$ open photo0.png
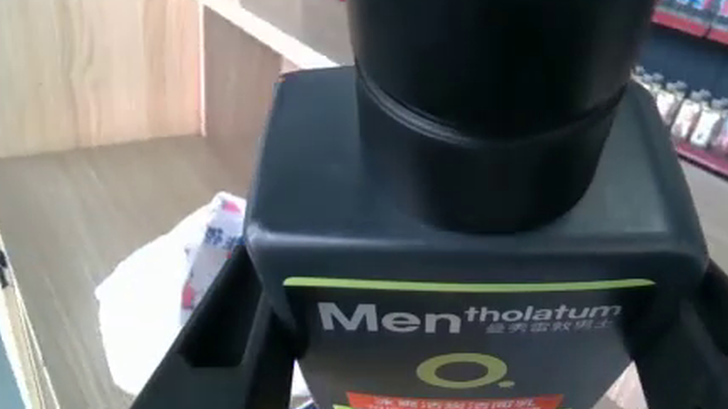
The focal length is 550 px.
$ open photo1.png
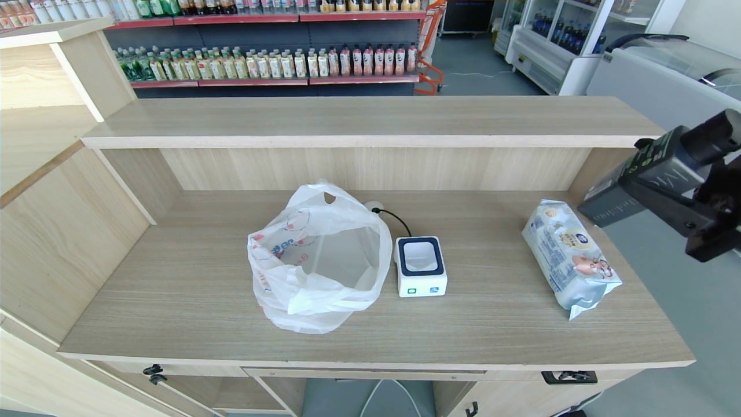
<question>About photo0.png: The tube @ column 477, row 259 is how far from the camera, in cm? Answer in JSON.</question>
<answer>{"result_cm": 7.8}</answer>
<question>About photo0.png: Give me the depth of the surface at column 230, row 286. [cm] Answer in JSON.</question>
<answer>{"result_cm": 10.0}</answer>
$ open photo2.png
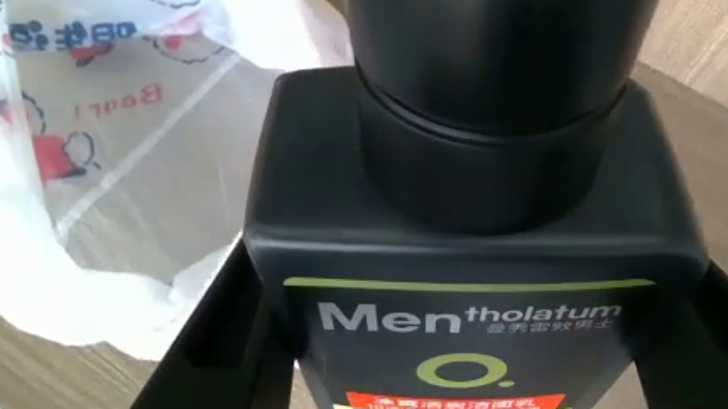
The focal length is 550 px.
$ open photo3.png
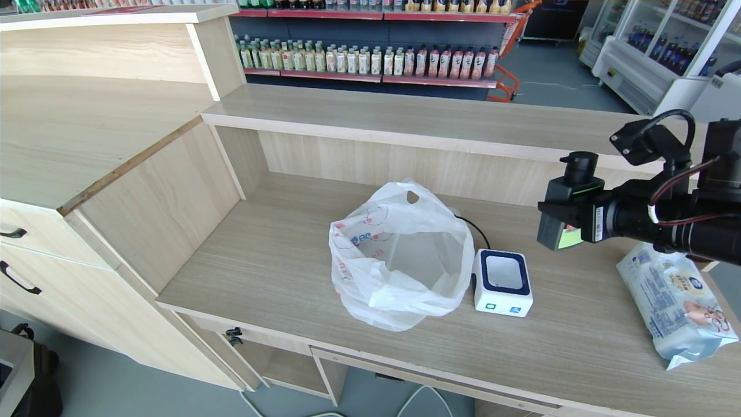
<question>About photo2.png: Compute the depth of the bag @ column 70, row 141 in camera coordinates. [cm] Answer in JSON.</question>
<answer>{"result_cm": 43.7}</answer>
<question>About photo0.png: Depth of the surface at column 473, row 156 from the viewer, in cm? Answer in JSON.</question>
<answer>{"result_cm": 6.7}</answer>
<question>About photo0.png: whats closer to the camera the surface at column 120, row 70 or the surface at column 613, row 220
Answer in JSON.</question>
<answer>{"result": "surface at column 613, row 220"}</answer>
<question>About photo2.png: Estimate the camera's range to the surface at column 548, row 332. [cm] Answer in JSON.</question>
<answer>{"result_cm": 9.1}</answer>
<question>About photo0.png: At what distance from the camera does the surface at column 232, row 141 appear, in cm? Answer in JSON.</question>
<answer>{"result_cm": 102.6}</answer>
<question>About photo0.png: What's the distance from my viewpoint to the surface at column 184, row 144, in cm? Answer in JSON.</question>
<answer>{"result_cm": 97.9}</answer>
